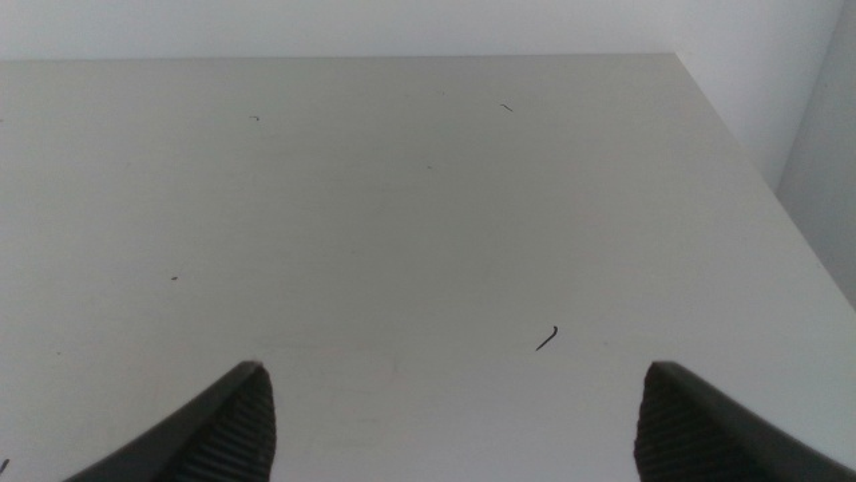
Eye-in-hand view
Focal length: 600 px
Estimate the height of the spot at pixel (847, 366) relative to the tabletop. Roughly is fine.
0 cm

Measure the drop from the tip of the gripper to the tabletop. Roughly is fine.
13 cm

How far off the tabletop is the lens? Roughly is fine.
22 cm

